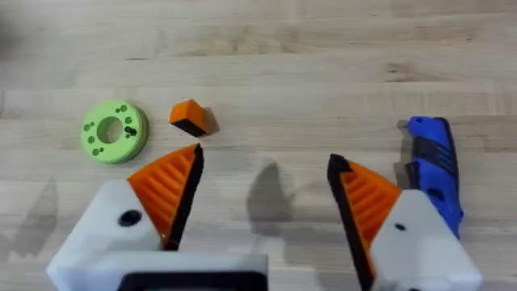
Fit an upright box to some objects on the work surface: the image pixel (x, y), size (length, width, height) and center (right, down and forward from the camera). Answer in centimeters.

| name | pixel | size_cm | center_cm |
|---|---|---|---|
| orange block | [187, 115] | [3.5, 2.2, 8.7] | [-8.2, -3.1, 36.3] |
| blue utility knife | [433, 170] | [12.7, 5.0, 3.9] | [19.6, 3.3, 33.9] |
| green round disc | [94, 141] | [9.3, 8.3, 2.5] | [-19.8, -1.7, 40.8] |

